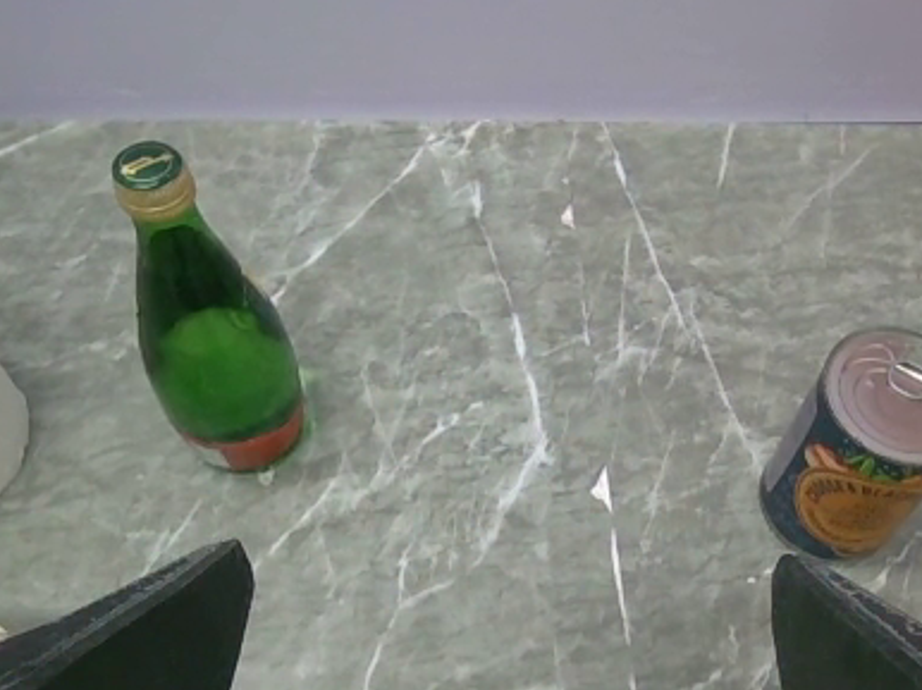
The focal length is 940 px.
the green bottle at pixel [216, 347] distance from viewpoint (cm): 40.7
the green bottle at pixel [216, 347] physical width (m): 0.054
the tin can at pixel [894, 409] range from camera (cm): 41.2
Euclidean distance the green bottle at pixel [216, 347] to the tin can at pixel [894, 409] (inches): 11.8
